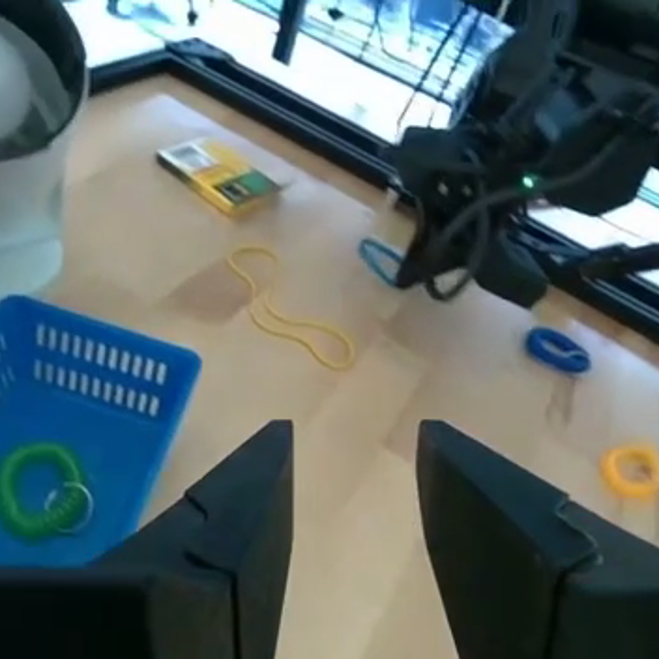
How far is the blue basket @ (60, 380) displaced sideways from the gripper fingers? (in metres)
Answer:
0.149 to the left
How far is it, along the gripper's heading, from the fingertips to the blue basket? (in metres) Just the number.
Answer:
0.228
